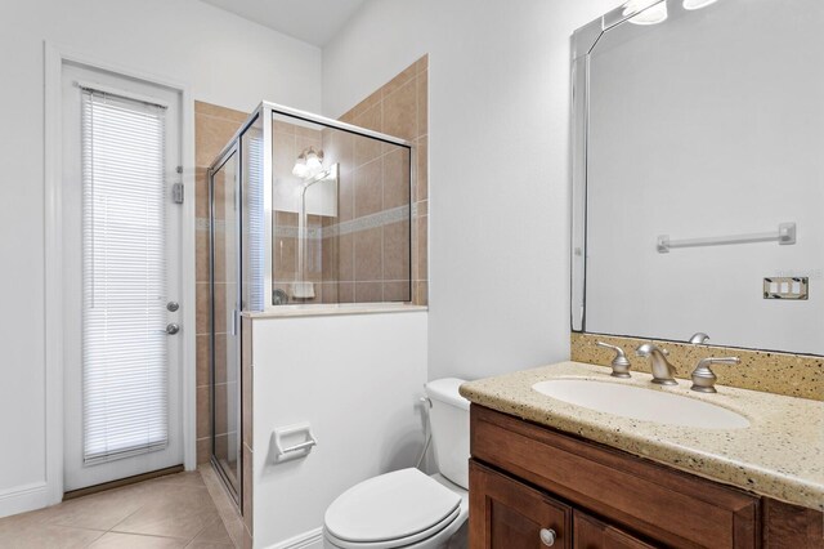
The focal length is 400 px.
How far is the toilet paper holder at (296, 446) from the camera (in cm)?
162.0
